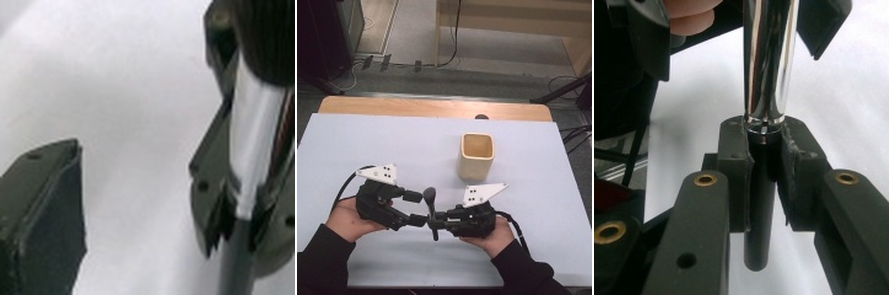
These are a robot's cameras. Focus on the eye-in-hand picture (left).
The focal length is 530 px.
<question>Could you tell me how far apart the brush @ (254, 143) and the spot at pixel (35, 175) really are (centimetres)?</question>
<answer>My estimate is 4.4 cm.</answer>
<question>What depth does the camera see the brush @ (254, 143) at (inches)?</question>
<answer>I'd say 4.2 in.</answer>
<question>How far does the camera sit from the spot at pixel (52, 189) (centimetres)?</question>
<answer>About 8.9 cm from the camera.</answer>
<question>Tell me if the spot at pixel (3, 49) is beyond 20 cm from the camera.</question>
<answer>Yes.</answer>
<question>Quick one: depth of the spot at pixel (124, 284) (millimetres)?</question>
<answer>The depth is 226 mm.</answer>
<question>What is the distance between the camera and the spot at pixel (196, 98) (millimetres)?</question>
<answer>It's roughly 313 mm from the lens.</answer>
